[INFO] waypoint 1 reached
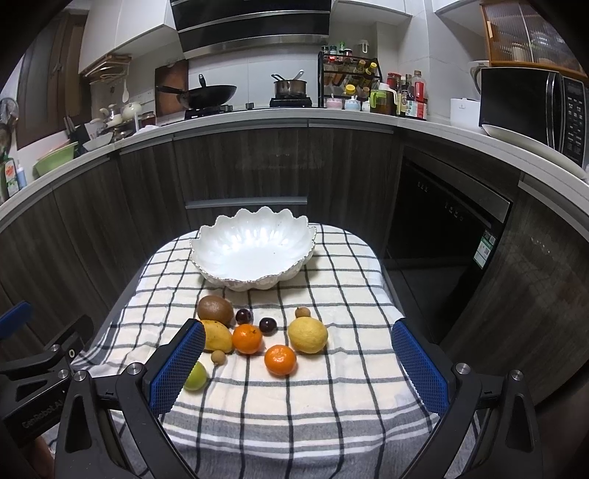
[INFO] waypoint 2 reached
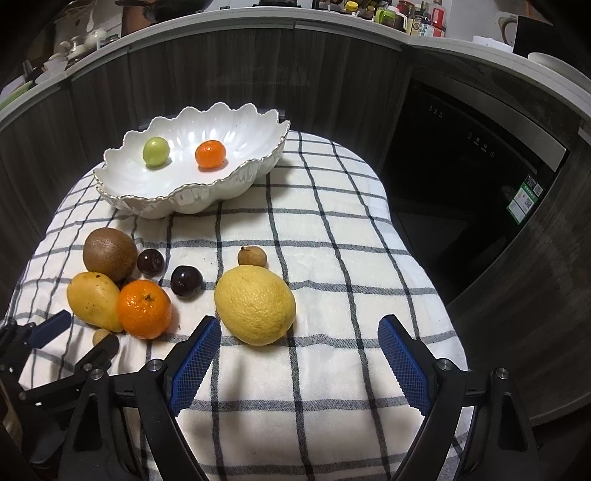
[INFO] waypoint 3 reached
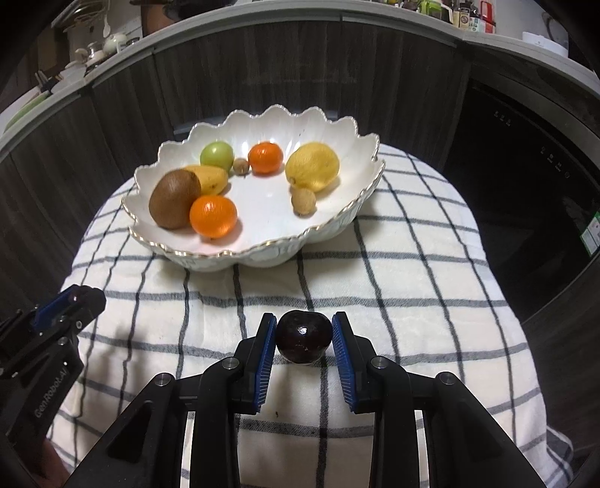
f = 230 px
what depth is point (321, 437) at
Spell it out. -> twelve centimetres
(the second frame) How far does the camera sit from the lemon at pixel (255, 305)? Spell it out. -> fourteen centimetres
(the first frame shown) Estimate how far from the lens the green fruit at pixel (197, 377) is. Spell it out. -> twenty-six centimetres
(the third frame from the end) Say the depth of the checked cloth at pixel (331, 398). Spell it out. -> twenty-seven centimetres
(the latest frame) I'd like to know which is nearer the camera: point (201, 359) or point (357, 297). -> point (201, 359)
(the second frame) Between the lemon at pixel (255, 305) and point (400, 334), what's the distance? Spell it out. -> nine centimetres
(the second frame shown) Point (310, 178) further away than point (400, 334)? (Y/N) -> Y
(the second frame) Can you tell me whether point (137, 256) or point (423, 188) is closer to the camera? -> point (137, 256)
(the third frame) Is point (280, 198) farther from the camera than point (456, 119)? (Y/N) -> N
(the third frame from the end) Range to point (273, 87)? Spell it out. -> one hundred thirteen centimetres
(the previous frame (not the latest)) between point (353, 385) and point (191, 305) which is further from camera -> point (191, 305)
